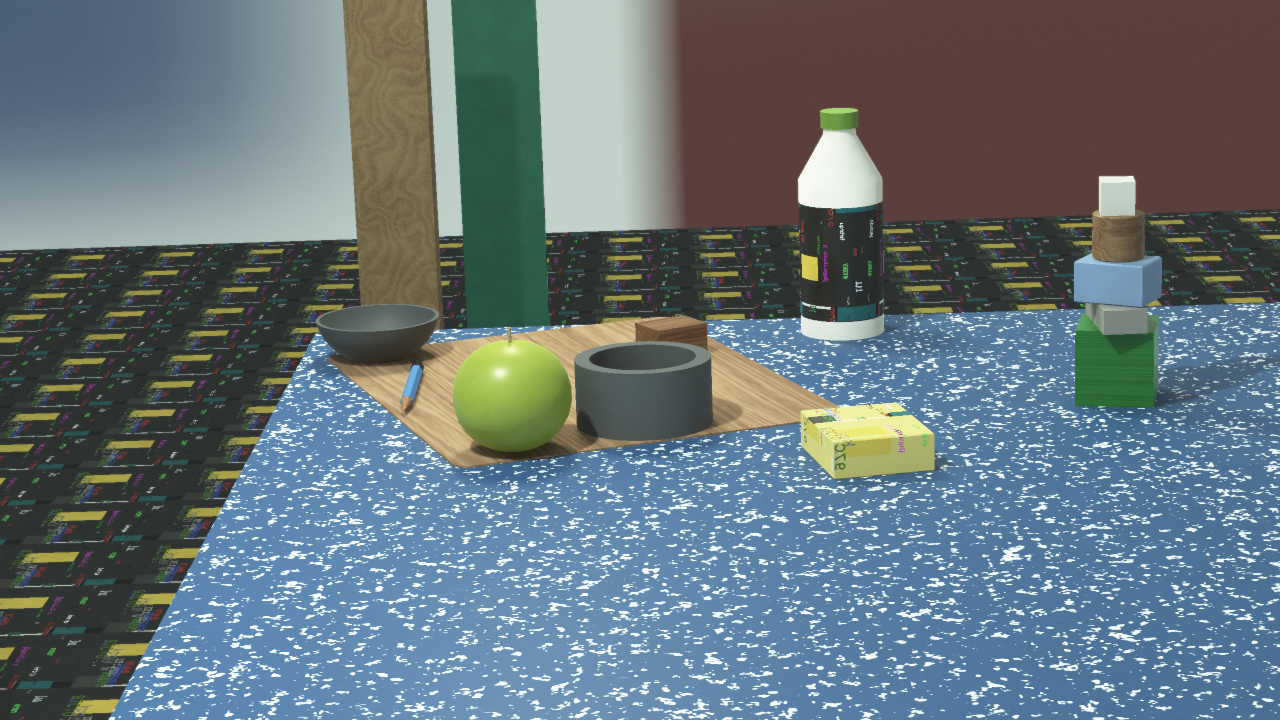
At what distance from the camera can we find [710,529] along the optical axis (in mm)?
1657

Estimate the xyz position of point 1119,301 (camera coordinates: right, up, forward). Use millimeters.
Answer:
(340, 41, 1892)

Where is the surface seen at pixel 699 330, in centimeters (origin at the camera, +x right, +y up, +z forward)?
(4.7, 2.3, 209.0)

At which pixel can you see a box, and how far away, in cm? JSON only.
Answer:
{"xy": [867, 440], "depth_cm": 175.1}

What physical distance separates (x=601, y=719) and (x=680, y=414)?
0.530 meters

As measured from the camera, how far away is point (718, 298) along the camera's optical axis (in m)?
5.798

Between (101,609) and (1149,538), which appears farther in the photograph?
(101,609)

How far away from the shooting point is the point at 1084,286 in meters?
1.903

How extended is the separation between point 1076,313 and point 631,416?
0.508m

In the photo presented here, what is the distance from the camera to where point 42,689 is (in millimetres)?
3583

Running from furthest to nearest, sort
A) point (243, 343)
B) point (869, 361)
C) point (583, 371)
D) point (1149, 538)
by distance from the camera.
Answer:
point (243, 343), point (869, 361), point (583, 371), point (1149, 538)

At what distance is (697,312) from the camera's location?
567.2cm

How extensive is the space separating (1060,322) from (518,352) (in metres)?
0.553

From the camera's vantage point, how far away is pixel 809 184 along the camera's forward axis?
2.116 metres

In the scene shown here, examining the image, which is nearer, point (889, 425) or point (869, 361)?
point (889, 425)

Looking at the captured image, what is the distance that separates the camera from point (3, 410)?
5057 millimetres

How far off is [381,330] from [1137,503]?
0.657 metres

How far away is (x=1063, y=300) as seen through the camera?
5.665m
